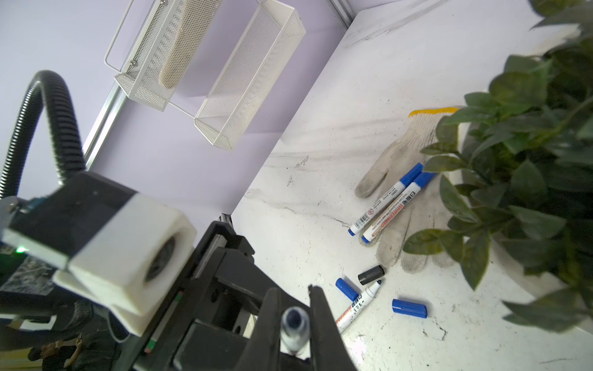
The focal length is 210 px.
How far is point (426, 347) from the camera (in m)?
0.223
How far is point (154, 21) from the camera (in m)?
0.453
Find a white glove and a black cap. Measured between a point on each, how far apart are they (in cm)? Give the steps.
White glove: at (414, 206), depth ≈ 28.0 cm
Black cap: at (371, 274), depth ≈ 28.2 cm
Gap across the image ≈ 10.4 cm
Depth gap = 28.2 − 28.0 = 0.2 cm
Distance = √(gap across the image² + depth gap²) = √(10.4² + 0.2²) = 10.4 cm
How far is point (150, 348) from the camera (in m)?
0.114
